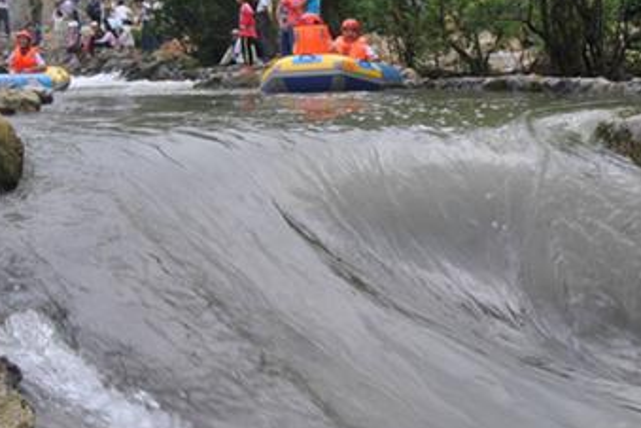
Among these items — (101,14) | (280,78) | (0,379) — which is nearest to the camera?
(0,379)

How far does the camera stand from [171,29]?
23.8 metres

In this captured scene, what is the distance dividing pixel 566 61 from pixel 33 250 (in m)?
11.5

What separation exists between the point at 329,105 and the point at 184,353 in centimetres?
732

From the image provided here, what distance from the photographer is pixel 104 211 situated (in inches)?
243

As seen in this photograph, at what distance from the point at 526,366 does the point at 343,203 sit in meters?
2.01

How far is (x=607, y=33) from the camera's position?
15.5m

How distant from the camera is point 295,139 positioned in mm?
8082

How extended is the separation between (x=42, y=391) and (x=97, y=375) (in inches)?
13.9

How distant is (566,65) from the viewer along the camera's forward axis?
1547 cm

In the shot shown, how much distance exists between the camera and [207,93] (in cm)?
1598

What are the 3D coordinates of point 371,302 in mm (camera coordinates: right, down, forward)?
(281, 480, 5519)

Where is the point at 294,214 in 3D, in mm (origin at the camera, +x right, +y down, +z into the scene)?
(-158, 8, 6464)

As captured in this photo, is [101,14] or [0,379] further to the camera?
[101,14]

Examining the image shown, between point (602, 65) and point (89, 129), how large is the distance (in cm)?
880

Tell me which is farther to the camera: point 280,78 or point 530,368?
point 280,78

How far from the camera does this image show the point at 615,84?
13.0 m

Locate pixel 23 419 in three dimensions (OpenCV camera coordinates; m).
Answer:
(-0.89, 0.63, 3.21)

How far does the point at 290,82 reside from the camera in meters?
14.1

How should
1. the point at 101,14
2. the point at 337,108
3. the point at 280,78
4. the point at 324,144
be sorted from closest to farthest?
the point at 324,144, the point at 337,108, the point at 280,78, the point at 101,14

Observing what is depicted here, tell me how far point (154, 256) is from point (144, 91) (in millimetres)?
12268

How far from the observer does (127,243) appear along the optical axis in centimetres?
575

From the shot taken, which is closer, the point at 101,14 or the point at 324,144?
the point at 324,144
